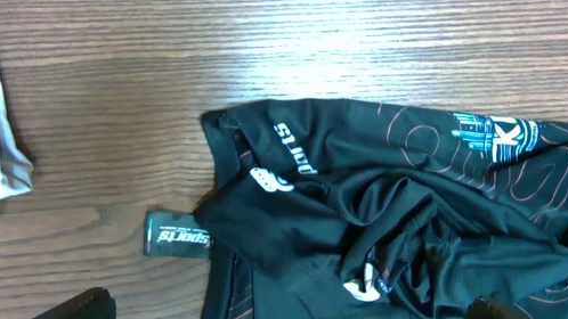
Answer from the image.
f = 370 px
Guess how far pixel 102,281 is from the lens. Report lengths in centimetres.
It's roughly 24.2 cm from the lens.
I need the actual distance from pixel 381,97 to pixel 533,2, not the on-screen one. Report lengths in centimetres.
My estimate is 12.5 cm.
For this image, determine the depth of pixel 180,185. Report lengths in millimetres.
The camera is 241 mm from pixel 180,185.
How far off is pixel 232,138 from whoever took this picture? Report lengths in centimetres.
Close to 23.7 cm.
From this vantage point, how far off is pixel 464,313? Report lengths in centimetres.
27.0 cm or so.
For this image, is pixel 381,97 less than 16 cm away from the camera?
no
